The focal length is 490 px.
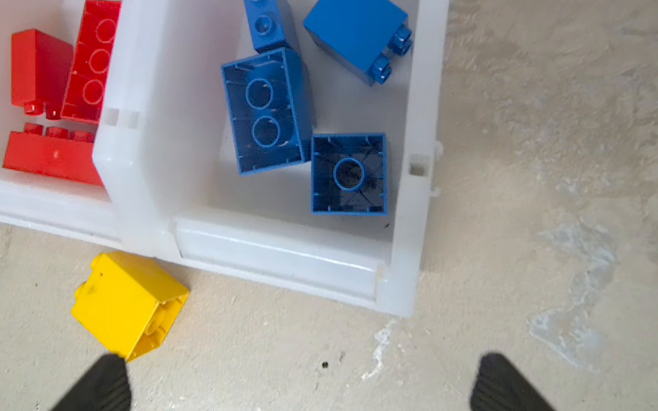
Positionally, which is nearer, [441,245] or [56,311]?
[441,245]

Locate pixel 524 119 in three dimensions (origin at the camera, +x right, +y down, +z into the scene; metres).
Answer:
(0.093, -0.040, 0.239)

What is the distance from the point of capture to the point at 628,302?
9.19 inches

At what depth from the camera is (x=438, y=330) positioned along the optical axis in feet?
0.814

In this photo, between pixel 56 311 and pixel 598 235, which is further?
pixel 56 311

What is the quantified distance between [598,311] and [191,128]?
19.8 centimetres

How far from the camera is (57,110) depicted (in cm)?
26.8

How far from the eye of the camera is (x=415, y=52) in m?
0.171

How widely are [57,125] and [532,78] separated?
0.260 m

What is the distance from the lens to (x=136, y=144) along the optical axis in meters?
0.190

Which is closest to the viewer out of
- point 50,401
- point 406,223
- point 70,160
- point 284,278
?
point 406,223

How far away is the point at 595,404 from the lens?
0.237 meters

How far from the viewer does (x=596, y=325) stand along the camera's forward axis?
0.236 metres

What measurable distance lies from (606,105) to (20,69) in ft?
0.977

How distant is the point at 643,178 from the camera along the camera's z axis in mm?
231

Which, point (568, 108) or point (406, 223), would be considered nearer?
point (406, 223)

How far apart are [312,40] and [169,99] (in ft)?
0.285

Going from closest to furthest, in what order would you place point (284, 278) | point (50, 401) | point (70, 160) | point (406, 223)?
point (406, 223) < point (284, 278) < point (70, 160) < point (50, 401)

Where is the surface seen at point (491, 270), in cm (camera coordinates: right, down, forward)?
(7.5, 2.6, 24.3)

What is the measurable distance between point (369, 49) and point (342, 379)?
0.147m

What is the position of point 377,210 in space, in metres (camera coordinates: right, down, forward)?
(0.019, 0.000, 0.207)

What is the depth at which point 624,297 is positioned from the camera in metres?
0.234

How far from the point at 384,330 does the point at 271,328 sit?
0.057 meters
